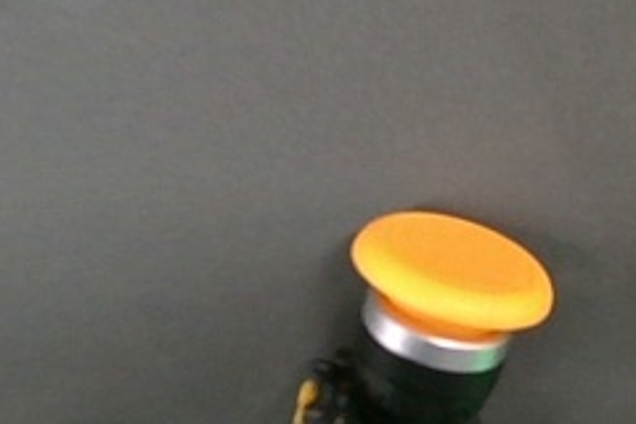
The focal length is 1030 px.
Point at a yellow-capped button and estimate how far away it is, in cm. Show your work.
Pixel: (454, 276)
Endpoints: (353, 260), (552, 293)
Apparent size = √((552 - 353)² + (293 - 260)²) = 202 px
Real size ≈ 3.8 cm
Distance = focal length × real size / apparent size = 1030 × 3.8 / 202 = 19.4 cm
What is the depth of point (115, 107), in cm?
20.9
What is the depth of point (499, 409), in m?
0.23
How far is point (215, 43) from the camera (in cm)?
20.5
